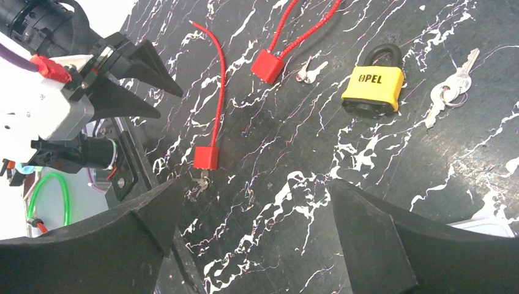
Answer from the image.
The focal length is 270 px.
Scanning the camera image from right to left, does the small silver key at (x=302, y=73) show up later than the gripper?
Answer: no
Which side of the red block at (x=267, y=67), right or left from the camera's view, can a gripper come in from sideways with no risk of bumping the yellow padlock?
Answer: left
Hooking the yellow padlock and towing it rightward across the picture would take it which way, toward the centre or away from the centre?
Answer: away from the centre
